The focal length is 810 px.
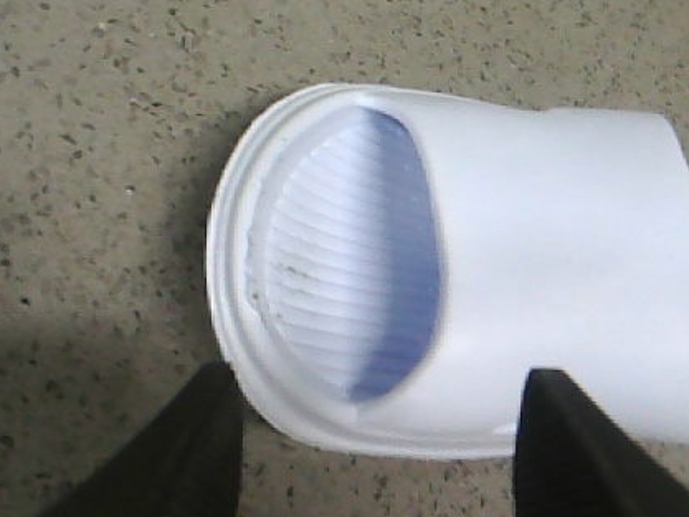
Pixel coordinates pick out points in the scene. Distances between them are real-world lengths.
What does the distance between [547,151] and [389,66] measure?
6.5cm

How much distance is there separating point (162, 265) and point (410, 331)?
0.06 metres

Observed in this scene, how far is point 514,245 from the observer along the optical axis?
194 millimetres

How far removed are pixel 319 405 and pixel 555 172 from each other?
3.29 inches

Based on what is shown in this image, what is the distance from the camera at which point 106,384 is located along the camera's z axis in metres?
0.18

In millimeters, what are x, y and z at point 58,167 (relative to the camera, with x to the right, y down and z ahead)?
(-66, -21, 191)

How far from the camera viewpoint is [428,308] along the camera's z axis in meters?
0.19

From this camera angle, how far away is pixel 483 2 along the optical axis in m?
0.28

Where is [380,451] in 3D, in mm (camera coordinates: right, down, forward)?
(9, 45, 197)

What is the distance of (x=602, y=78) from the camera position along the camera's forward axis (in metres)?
0.30

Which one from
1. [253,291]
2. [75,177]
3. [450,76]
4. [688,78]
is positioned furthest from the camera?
[688,78]

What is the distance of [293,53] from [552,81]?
0.10 meters

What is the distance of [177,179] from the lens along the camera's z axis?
20.4cm

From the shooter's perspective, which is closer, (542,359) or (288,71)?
(542,359)

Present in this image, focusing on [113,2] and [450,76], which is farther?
[450,76]

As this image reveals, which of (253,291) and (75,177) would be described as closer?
(253,291)

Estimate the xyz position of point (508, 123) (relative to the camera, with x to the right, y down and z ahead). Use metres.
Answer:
(0.043, -0.035, 0.210)

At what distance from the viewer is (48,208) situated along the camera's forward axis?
18.8 centimetres

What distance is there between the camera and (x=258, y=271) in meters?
0.17

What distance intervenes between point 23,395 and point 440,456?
98mm

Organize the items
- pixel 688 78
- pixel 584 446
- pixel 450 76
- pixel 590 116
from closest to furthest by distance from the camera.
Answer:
pixel 584 446, pixel 590 116, pixel 450 76, pixel 688 78

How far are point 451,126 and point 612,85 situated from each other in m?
0.13

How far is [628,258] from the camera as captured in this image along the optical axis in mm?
202
